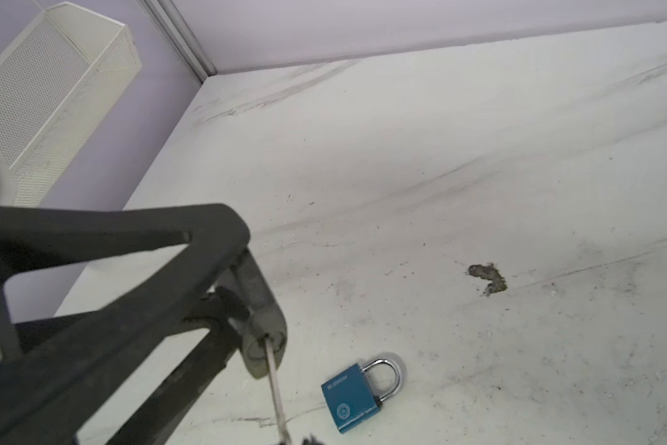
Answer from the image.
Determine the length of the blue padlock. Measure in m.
0.063 m.
